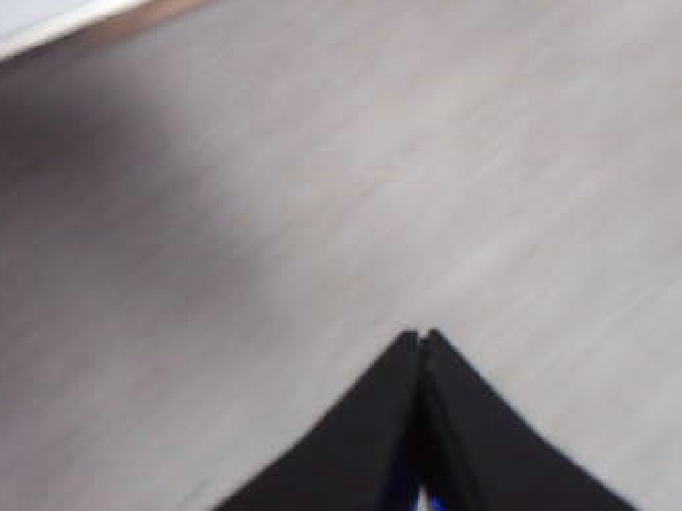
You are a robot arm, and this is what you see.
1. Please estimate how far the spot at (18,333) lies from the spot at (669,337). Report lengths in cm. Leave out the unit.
21.8
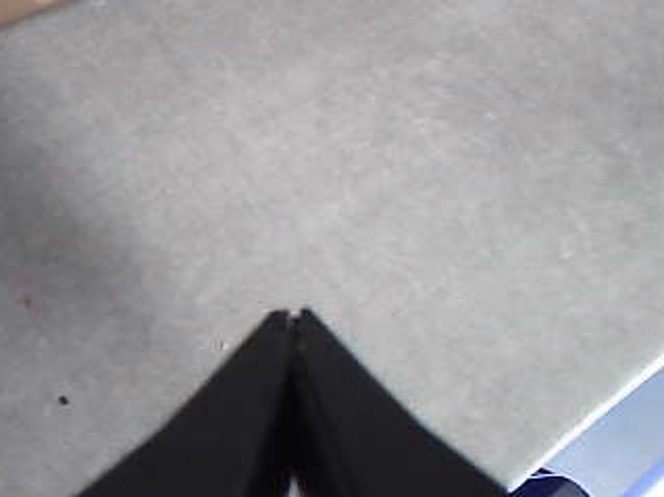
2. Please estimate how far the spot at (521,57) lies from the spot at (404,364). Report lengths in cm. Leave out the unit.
14.7
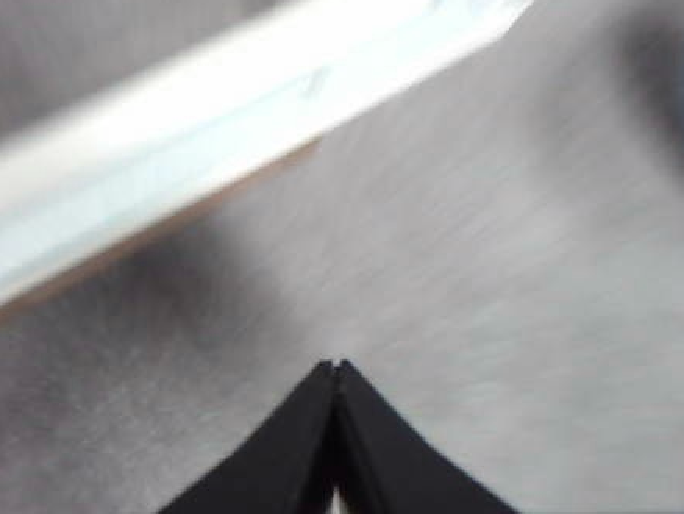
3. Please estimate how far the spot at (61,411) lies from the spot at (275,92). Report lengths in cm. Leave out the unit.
12.8
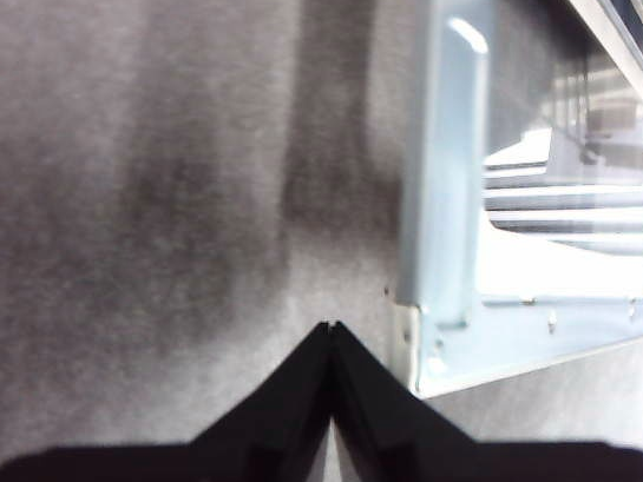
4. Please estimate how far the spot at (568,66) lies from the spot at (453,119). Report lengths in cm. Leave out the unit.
21.6
